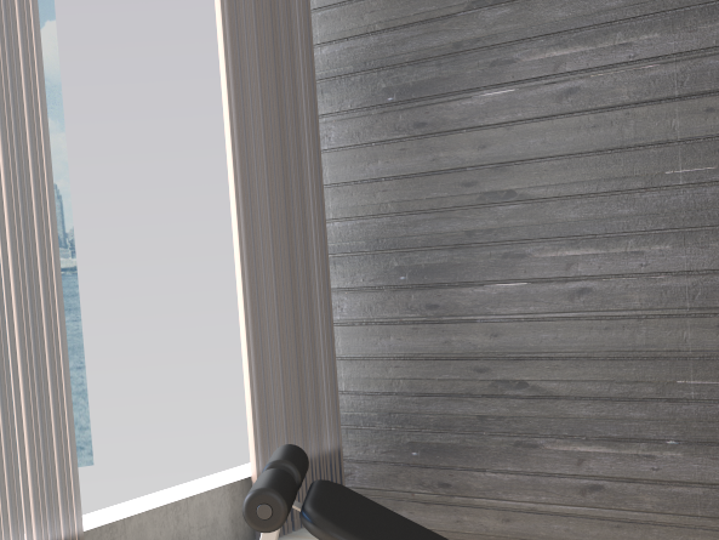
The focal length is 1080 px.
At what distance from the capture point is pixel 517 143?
11.5 feet

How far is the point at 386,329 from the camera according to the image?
151 inches

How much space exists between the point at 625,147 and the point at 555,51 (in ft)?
1.23

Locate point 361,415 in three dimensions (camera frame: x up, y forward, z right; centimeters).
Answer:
(-53, 390, 1)

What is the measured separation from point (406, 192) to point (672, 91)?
929mm

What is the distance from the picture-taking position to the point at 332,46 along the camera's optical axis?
3881 mm

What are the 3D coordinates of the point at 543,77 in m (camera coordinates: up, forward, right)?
(0.60, 3.46, 0.57)

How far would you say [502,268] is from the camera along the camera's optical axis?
3.57 metres

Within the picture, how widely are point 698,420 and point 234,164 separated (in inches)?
77.9

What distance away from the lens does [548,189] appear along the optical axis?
347cm

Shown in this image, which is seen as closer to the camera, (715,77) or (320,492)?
(320,492)

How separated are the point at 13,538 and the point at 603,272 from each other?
201 centimetres

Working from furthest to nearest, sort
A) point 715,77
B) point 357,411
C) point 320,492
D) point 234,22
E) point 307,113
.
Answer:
point 307,113
point 234,22
point 357,411
point 715,77
point 320,492

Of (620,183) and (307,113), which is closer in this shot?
(620,183)

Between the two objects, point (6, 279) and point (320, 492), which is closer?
point (320, 492)

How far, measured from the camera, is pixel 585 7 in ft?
11.1

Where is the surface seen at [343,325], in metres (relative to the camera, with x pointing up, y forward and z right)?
(-0.20, 3.92, -0.06)

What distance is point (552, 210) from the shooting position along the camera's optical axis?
3.47m

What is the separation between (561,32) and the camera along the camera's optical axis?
3426 millimetres

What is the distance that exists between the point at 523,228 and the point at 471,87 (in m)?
0.49

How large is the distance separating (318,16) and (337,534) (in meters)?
2.44

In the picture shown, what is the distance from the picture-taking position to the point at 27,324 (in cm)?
333

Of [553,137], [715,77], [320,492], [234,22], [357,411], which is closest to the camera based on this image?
[320,492]
